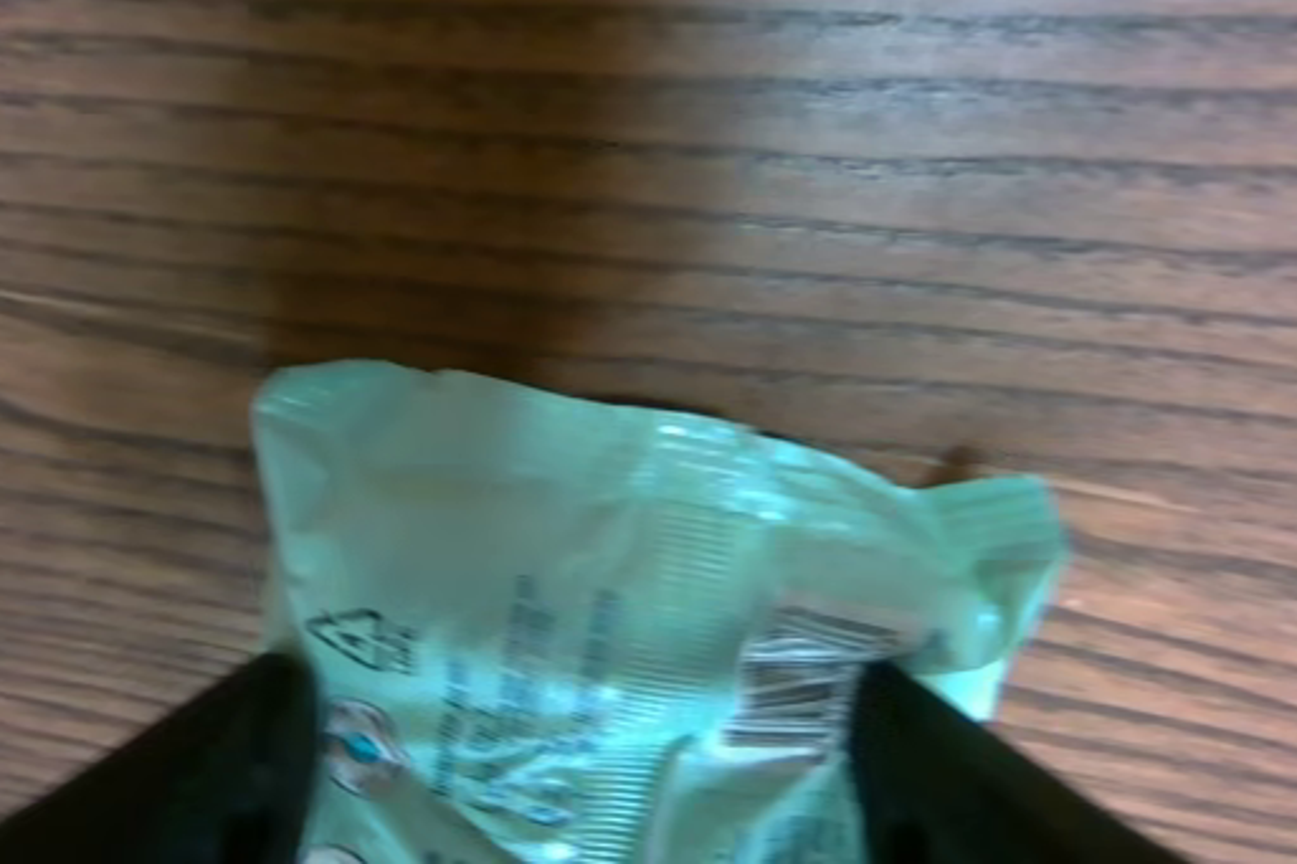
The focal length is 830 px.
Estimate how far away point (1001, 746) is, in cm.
7.2
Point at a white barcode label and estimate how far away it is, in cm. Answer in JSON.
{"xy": [811, 649], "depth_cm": 9.0}
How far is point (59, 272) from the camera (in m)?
0.087
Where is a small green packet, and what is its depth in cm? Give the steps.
Location: (591, 586)
Opposite edges: (269, 613), (1039, 613)
Apparent span = 1039 - 269 = 770 px
Physical span: about 8.8 cm
Distance = focal length * physical span / apparent span = 830 * 8.8 / 770 = 9.5 cm
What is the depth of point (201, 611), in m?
0.103
